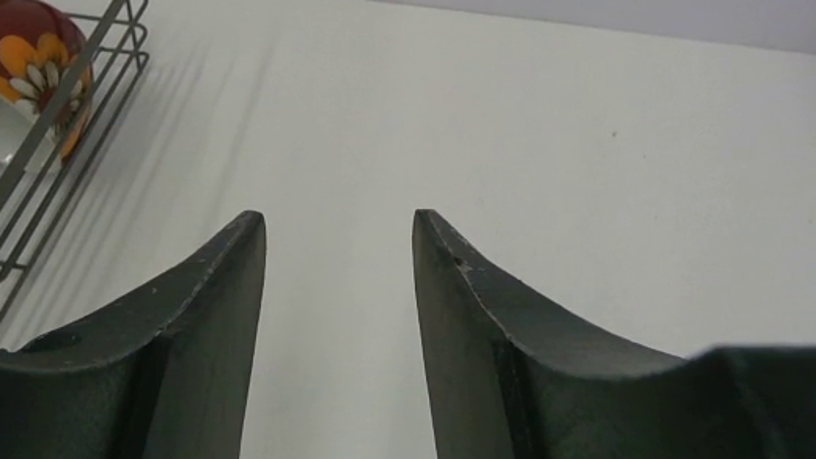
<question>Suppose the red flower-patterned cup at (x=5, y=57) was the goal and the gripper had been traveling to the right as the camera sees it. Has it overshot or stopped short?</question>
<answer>overshot</answer>
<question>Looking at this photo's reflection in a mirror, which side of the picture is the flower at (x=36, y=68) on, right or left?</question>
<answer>right</answer>
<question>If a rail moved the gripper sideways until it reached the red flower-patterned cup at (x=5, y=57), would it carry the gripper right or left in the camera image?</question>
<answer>left</answer>
